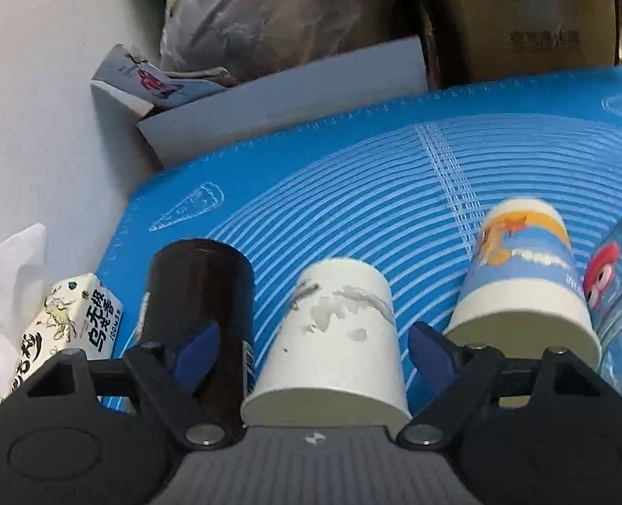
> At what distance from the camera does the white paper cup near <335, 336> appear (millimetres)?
approximately 119 mm
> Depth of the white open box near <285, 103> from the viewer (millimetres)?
approximately 391 mm
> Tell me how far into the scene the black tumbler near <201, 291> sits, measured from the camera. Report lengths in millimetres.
approximately 184 mm
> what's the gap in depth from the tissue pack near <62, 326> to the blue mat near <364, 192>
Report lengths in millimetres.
approximately 75 mm
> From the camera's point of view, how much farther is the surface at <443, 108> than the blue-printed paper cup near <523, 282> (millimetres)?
approximately 221 mm
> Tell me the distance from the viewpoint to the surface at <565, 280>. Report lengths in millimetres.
approximately 118 mm
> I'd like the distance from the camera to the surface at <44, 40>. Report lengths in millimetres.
approximately 290 mm
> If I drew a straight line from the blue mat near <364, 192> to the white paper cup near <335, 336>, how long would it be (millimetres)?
approximately 188 mm
